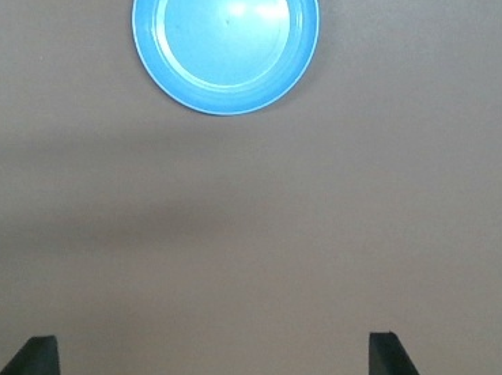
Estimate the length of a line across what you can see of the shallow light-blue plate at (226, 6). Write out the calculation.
True span ≈ 19.7 cm
Opposite edges: (132, 19), (319, 19)
Span in the image = 319 - 132 = 187 px
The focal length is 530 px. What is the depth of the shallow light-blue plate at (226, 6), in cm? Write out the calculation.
Distance = focal length · true span / span in the image = 530 · 19.7 / 187 = 55.8 cm
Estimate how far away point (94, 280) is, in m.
0.63
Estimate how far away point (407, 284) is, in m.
0.63
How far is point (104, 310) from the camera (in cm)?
63.7
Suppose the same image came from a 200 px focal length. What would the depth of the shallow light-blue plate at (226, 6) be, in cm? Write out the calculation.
Distance = focal length · true span / span in the image = 200 · 19.7 / 187 = 21.1 cm
